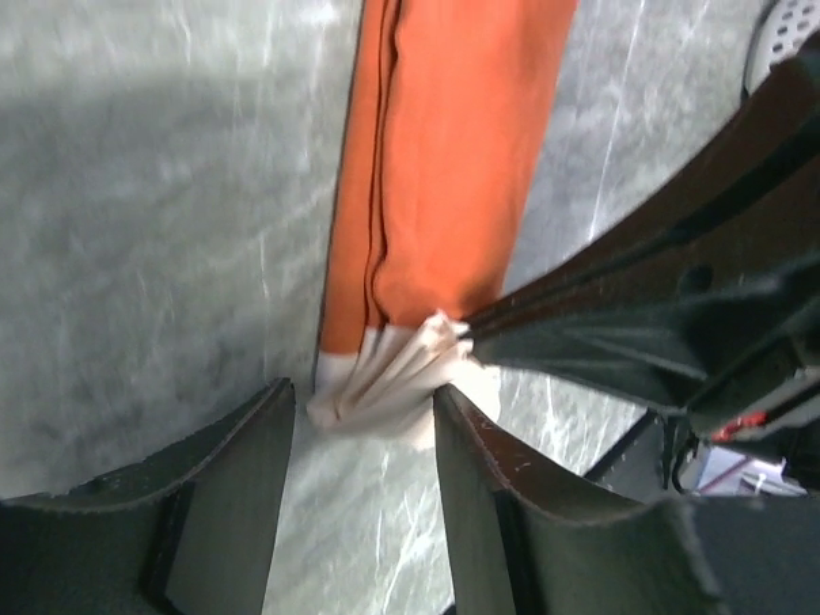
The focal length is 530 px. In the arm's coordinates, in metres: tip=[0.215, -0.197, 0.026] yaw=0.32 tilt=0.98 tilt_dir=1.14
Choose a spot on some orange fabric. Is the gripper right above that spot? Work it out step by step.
Orange fabric: pixel (456, 75)
Going straight down, the gripper lands at: (327, 379)
Offset right in the image: about 0.043 m
Offset up in the image: about 0.090 m
Image right, in the arm's axes = (cos(yaw), sin(yaw)) = (cos(0.32), sin(0.32)) = (0.949, 0.315)
Image up, in the arm's axes = (-sin(yaw), cos(yaw)) = (-0.315, 0.949)
Move = offset right * image right + offset up * image up = 0.043 * (0.949, 0.315) + 0.090 * (-0.315, 0.949) = (0.012, 0.099) m
Target = tip + move = (0.215, -0.197) + (0.012, 0.099) = (0.227, -0.098) m
Length of the move = sqrt(0.012^2 + 0.099^2) = 0.100 m
Lined up (within 0.02 m)? 0.100 >= 0.02, so no
